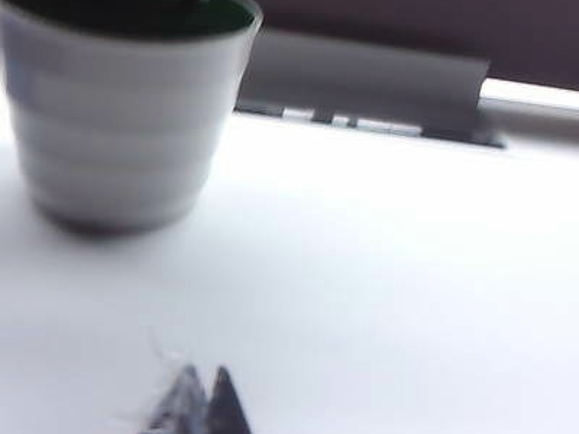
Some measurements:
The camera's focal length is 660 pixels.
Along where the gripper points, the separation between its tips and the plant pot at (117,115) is 24.3 centimetres.
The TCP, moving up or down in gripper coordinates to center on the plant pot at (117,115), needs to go 8.2 centimetres down.
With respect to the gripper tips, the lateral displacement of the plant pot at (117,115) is 7.2 centimetres left.
